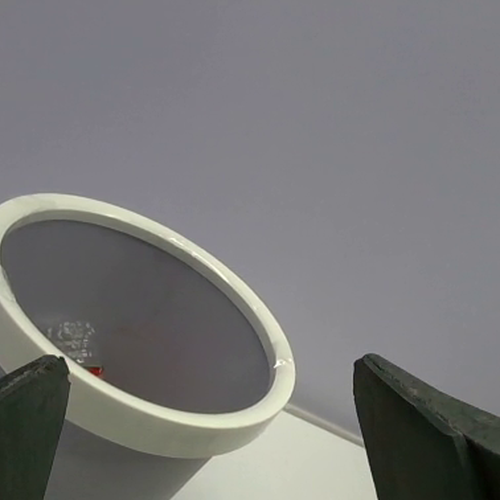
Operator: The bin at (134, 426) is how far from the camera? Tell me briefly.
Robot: 28.3 cm from the camera.
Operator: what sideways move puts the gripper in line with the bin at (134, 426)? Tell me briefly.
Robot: It's 4.7 cm to the left.
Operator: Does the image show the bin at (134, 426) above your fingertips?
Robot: No.
